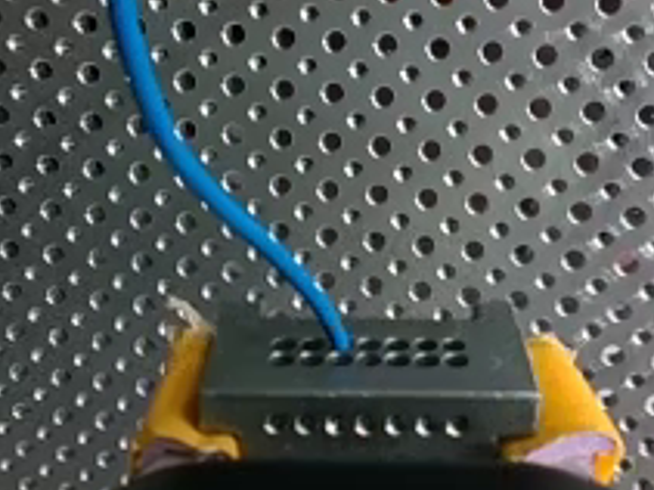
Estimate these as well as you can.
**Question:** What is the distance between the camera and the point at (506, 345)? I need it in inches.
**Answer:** About 4.7 in.

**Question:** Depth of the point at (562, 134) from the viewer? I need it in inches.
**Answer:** About 14.0 in.

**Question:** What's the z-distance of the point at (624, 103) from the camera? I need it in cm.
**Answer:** About 34.4 cm.

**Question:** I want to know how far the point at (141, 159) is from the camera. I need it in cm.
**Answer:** About 38.7 cm.

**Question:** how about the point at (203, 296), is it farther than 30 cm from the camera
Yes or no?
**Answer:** Yes.

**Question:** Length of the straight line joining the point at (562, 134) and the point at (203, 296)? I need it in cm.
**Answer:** About 16.5 cm.

